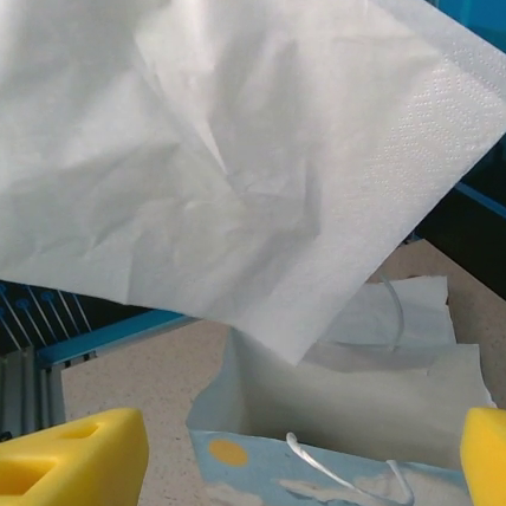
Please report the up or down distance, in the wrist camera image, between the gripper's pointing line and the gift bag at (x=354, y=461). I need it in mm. 177 mm down.
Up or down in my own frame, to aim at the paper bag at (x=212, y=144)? Shift up, then it points at the paper bag at (x=212, y=144).
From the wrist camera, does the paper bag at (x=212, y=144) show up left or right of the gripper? The paper bag at (x=212, y=144)? left.
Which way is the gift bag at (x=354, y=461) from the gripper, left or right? Right!
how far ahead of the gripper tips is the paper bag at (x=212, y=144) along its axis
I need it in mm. Roughly 140 mm.
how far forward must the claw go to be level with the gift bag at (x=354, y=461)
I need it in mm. It's 141 mm.
